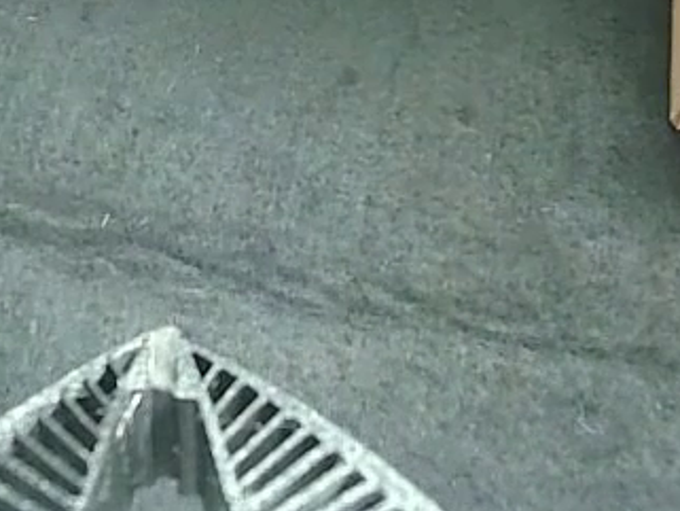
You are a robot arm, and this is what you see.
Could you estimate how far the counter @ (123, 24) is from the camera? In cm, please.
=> 21.8 centimeters
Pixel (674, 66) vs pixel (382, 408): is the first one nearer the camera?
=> nope
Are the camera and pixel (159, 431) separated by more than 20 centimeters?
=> nope
